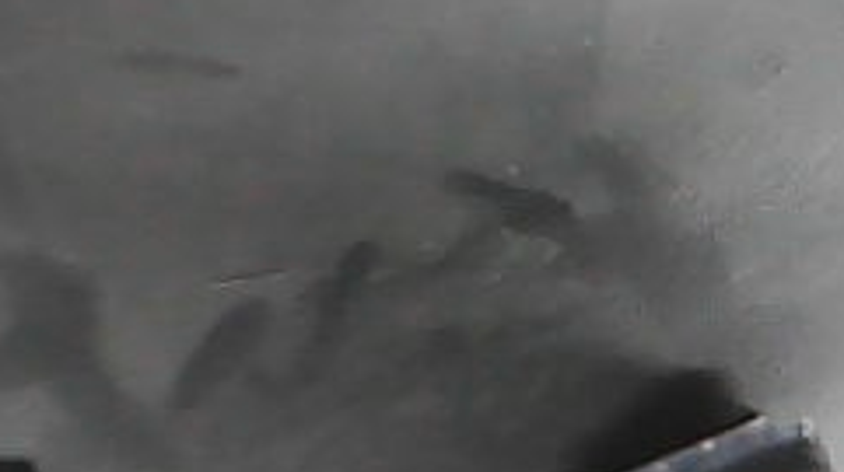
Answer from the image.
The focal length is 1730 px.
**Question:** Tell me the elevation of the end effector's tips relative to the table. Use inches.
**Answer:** 3.3

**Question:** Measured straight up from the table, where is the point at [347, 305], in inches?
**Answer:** 0.0

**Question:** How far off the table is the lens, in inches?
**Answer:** 8.1

